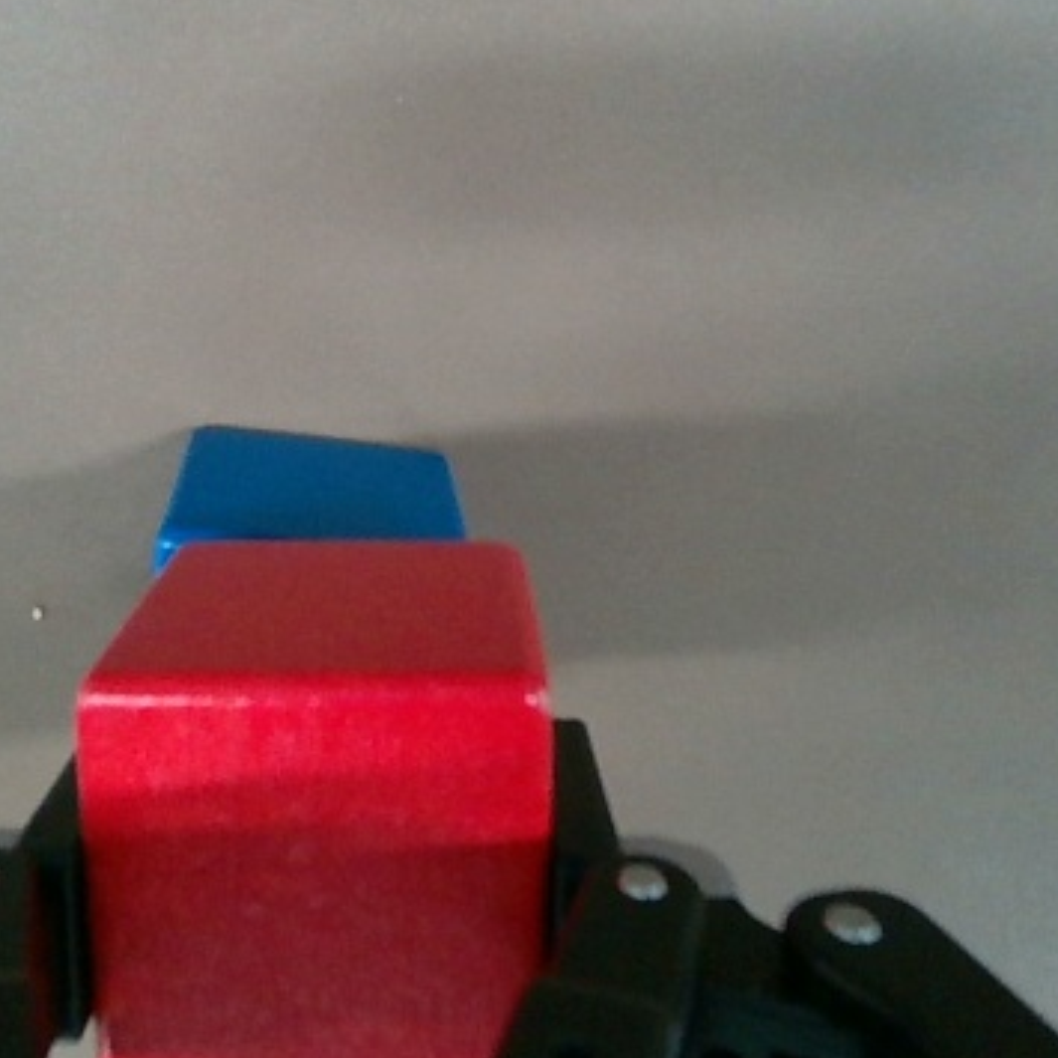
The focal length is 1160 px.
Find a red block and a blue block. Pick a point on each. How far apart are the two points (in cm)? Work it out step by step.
Red block: at (314, 716), depth ≈ 12.4 cm
Blue block: at (248, 484), depth ≈ 20.1 cm
Gap across the image ≈ 2.5 cm
Depth gap = 20.1 - 12.4 = 7.7 cm
Distance = √(gap across the image² + depth gap²) = √(2.5² + 7.7²) = 8.1 cm
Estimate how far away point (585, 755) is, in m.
0.143
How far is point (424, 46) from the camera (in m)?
0.204
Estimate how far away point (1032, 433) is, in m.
0.231
